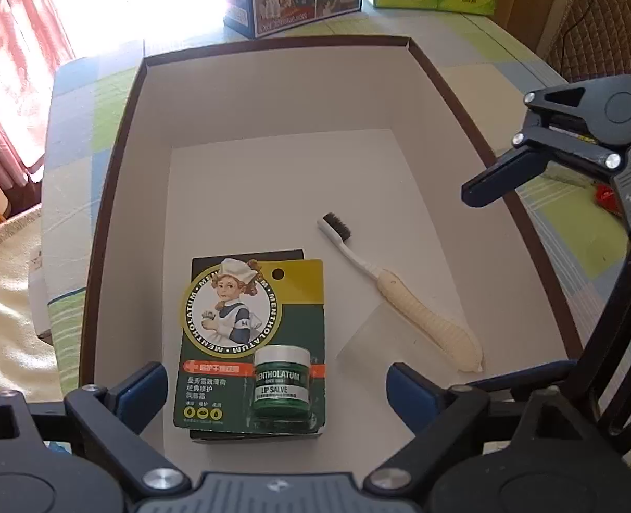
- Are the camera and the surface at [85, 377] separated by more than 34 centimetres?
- no
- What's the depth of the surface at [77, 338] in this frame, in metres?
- 0.271 metres
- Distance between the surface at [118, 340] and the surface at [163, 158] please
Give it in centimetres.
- 20.8 centimetres
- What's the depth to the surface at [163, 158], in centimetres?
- 34.0 centimetres
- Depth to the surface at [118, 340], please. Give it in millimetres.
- 191 millimetres
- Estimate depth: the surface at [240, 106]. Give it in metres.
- 0.353 metres
